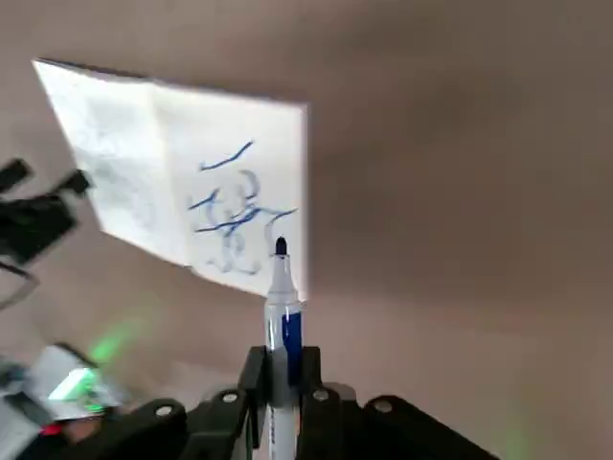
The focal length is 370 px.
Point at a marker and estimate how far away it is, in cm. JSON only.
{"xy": [282, 307], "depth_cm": 14.1}
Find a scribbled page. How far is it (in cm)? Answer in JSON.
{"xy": [235, 148], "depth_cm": 30.4}
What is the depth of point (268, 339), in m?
0.14
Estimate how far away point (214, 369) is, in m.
0.59
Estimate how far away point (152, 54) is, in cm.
29.7
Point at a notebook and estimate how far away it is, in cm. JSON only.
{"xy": [196, 170], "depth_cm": 33.4}
